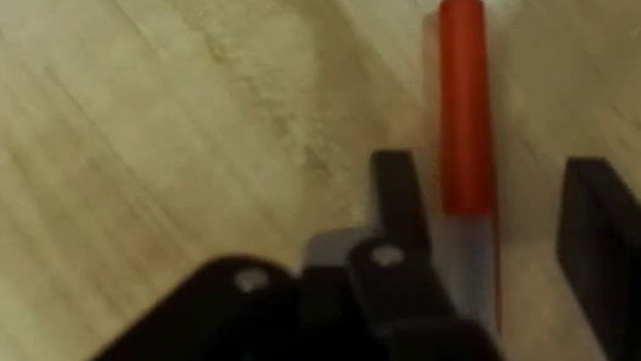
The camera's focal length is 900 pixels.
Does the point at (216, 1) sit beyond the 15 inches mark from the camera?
nope
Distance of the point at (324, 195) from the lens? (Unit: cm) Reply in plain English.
The distance between the lens and the point at (324, 195) is 17.4 centimetres.
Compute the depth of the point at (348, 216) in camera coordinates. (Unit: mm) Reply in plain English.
Along the camera's viewing axis, the point at (348, 216) is 174 millimetres out.
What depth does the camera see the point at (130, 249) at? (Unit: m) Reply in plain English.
Seen from the camera, the point at (130, 249) lies at a depth of 0.168 metres.
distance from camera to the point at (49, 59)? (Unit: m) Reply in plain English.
The point at (49, 59) is at a depth of 0.168 metres.
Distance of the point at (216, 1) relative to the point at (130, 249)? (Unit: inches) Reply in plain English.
The point at (216, 1) lies at a distance from the point at (130, 249) of about 2.0 inches.
